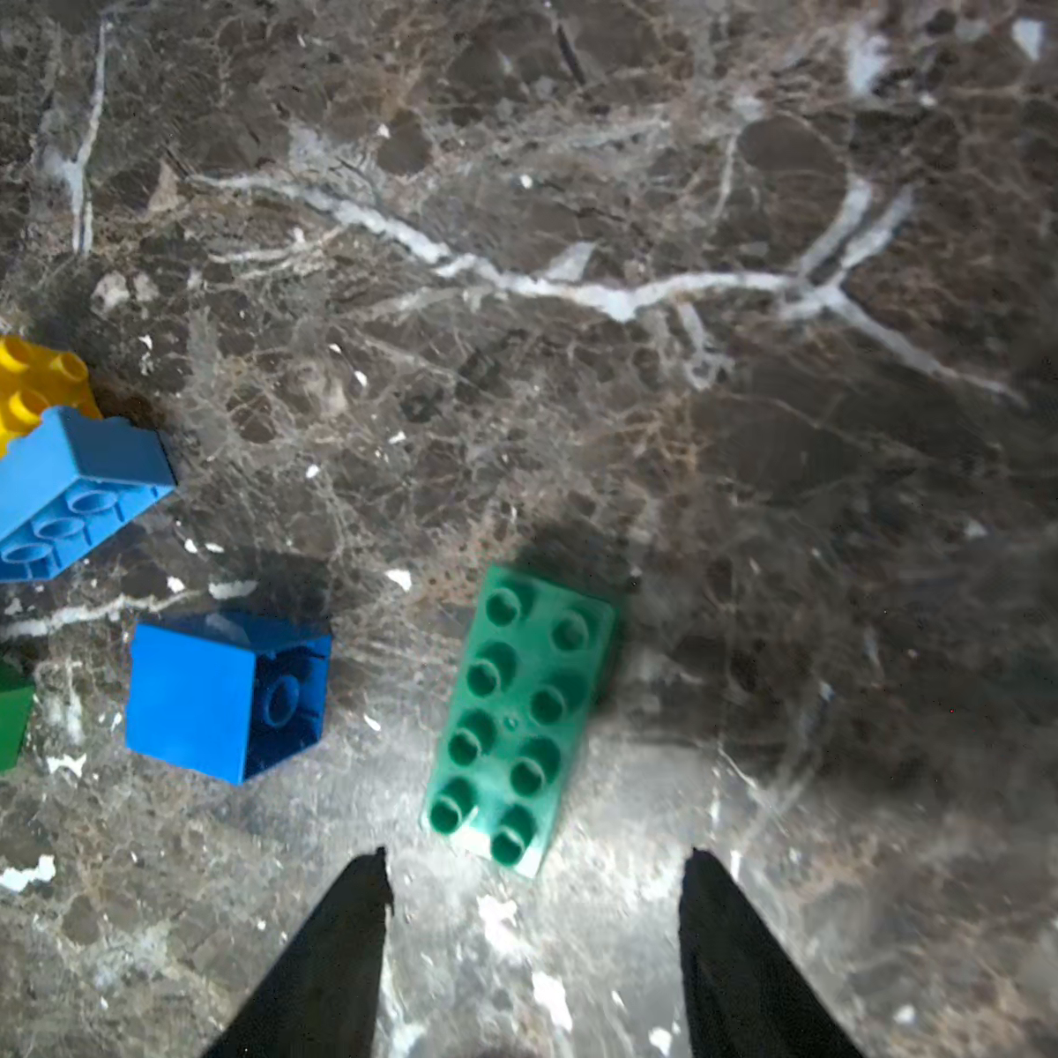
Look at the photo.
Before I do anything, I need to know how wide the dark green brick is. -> roughly 3.2cm
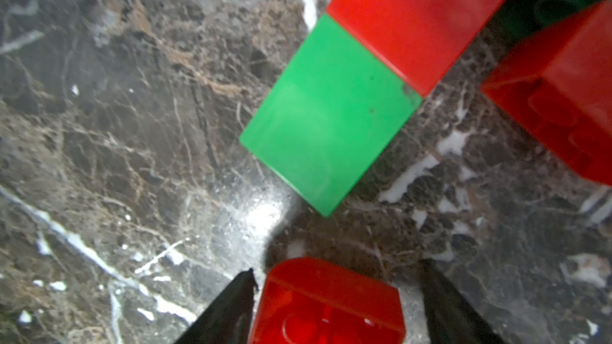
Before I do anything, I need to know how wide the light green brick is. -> roughly 3.1cm
